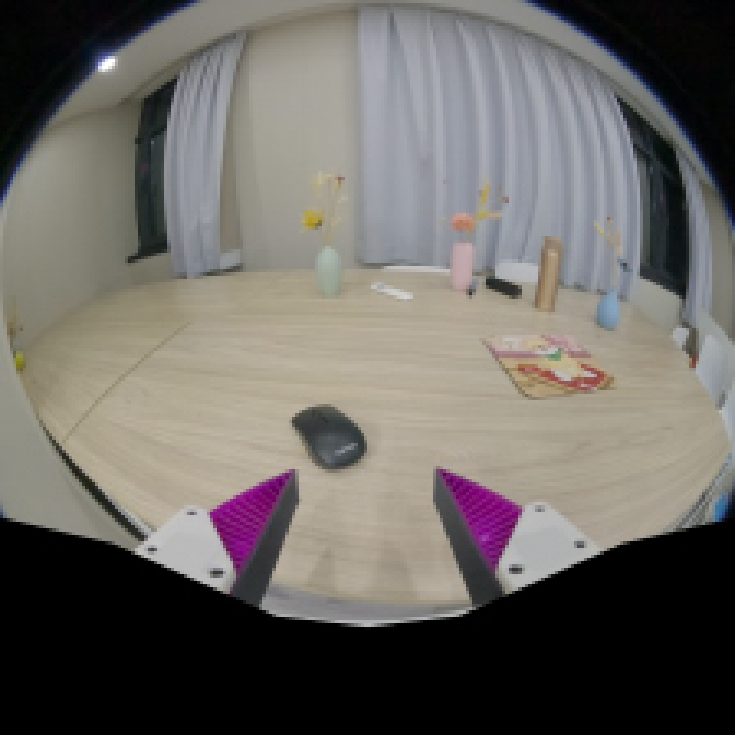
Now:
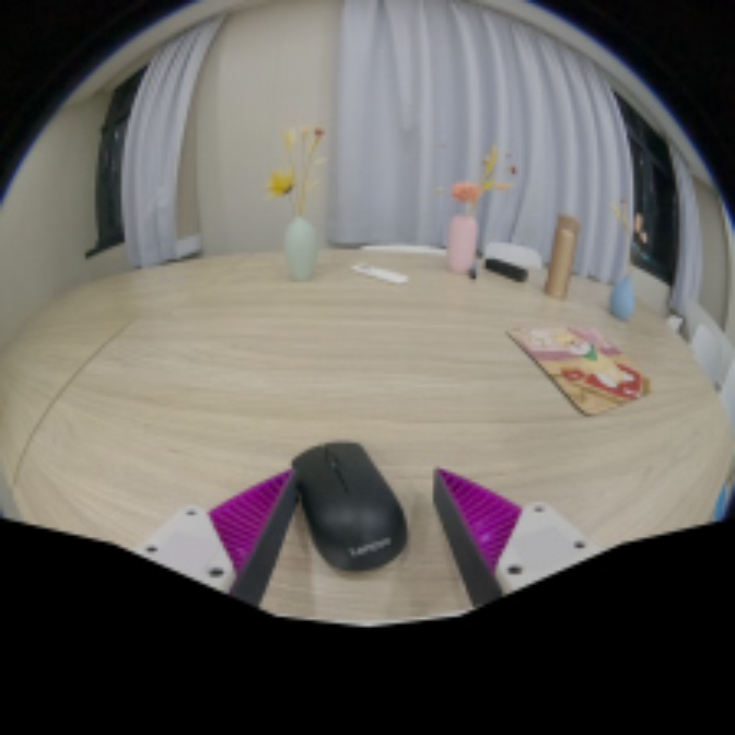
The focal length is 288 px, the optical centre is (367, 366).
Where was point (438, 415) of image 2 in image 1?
[408, 387]
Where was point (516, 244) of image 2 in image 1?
[525, 261]
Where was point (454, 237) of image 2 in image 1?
[455, 261]
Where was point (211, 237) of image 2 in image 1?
[251, 252]
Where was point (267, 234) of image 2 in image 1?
[302, 252]
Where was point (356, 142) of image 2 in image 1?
[378, 171]
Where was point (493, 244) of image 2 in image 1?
[503, 262]
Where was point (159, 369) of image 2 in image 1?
[221, 355]
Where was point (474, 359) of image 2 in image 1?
[447, 355]
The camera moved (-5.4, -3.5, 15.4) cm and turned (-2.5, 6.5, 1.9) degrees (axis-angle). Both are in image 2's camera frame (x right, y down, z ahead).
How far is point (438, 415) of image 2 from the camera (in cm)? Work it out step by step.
Same point in image 1: (408, 387)
Lens distortion: small
With the camera's turn undone = (408, 387) rotated by (2.5, -6.5, -1.9) degrees = (375, 373)
Disparity in x = 375 − 438 = -63 px
Pixels from centre = 375 − 367 = 8 px
Depth = (focal length × move right − pixels from centre × move ahead) ÷ disparity = (288 × (-5.4) − 8 × 15.4) ÷ (-63) = (-1555.2 − 123.2) ÷ (-63) = -1678.4 ÷ (-63) = 26.6 cm
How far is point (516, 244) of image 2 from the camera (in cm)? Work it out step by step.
Same point in image 1: (525, 261)
Lens distortion: too large to triangulate
Estimated depth ≈ 115.3 cm
